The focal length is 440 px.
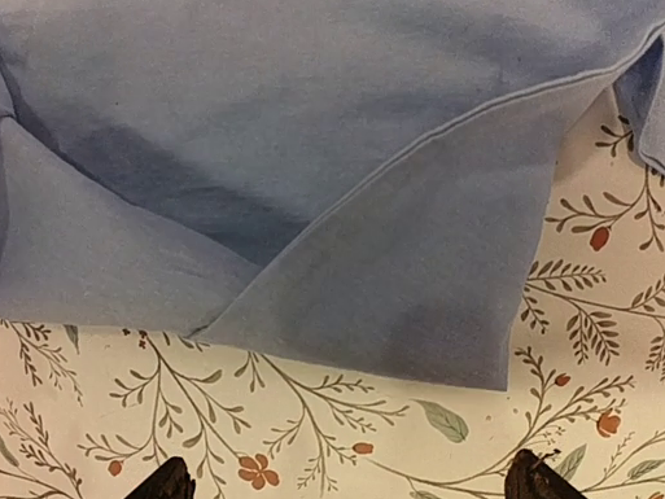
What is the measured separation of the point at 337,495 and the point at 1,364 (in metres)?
0.199

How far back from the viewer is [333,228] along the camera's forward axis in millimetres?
130

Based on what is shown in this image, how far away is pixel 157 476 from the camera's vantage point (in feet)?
0.265

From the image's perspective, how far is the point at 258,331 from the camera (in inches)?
5.42

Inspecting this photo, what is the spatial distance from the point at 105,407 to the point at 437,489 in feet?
0.518

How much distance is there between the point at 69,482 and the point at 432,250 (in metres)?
0.222

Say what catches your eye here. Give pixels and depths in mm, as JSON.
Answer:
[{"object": "blue hem", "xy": [393, 296], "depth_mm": 144}]

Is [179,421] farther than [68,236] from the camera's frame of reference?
Yes

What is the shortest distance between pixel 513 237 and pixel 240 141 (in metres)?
0.118

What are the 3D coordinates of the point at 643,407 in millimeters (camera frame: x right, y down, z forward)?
(135, 69, 151)

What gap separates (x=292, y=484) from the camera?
6.73 inches

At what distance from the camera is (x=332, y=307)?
0.141m

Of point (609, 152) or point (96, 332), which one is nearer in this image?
point (609, 152)

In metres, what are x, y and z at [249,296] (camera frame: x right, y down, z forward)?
(-0.025, 0.014, 0.131)

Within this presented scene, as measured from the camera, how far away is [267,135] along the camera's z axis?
18.3cm

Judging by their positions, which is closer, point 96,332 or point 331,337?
point 331,337

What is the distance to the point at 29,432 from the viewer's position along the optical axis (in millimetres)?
194

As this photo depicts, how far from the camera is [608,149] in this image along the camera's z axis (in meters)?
0.161
